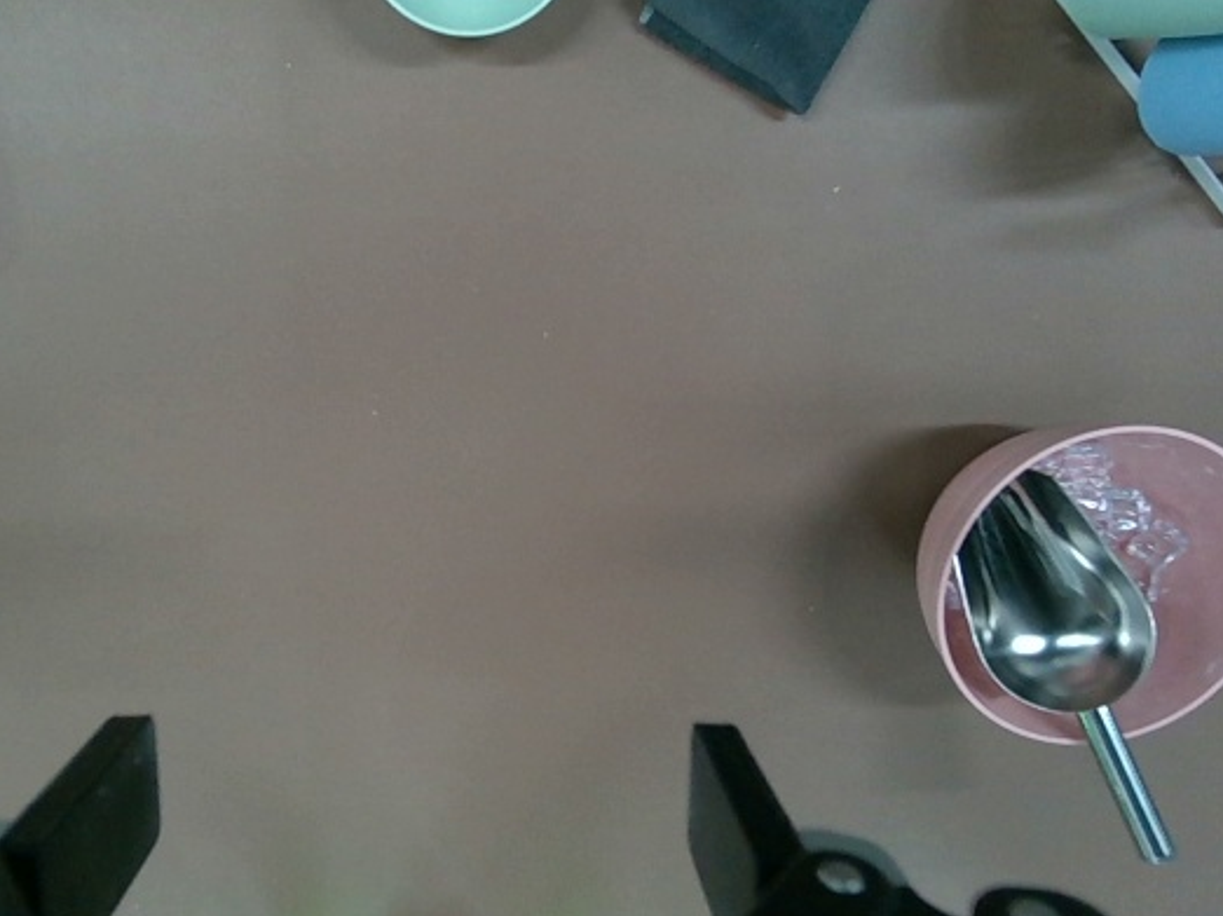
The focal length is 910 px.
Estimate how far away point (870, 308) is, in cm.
56.1
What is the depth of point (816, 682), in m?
0.622
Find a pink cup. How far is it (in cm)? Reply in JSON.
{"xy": [1179, 469], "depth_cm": 52.8}
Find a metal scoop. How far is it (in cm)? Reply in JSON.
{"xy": [1060, 619], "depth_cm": 53.3}
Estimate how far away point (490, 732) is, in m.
0.627
